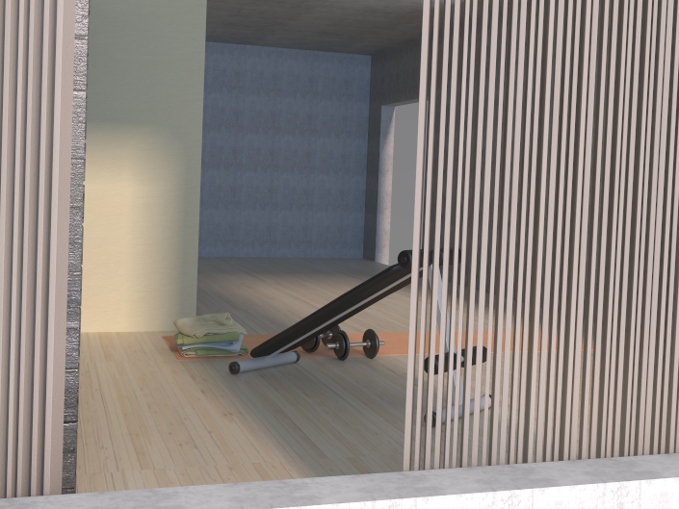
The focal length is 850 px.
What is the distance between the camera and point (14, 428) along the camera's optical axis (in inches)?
80.7

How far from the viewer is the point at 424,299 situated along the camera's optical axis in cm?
237

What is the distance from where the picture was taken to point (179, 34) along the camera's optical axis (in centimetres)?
552

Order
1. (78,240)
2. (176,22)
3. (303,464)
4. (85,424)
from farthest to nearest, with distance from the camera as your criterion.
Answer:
(176,22)
(85,424)
(303,464)
(78,240)

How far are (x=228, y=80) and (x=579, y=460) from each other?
9.08 meters

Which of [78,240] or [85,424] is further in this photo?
[85,424]

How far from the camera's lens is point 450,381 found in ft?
7.93

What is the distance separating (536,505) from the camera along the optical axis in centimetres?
230

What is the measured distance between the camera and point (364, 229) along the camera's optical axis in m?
11.7

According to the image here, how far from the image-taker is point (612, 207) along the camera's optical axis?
8.39 ft

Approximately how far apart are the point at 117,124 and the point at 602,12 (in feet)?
12.1

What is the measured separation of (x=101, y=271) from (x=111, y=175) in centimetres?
63

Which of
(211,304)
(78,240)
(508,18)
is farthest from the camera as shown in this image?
(508,18)

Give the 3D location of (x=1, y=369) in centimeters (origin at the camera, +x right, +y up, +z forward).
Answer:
(-81, -28, 202)

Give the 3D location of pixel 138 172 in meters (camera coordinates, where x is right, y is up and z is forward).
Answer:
(-1.32, 0.54, 5.52)

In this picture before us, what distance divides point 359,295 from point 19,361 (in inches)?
87.8

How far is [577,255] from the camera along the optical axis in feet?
8.24

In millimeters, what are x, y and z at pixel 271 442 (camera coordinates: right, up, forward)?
(-273, -743, 3422)

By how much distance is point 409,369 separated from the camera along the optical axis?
2.37 meters

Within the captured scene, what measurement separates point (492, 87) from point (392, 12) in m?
6.44

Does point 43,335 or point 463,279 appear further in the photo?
point 463,279

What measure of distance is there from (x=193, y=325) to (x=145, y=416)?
137 cm

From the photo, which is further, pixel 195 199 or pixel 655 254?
pixel 195 199
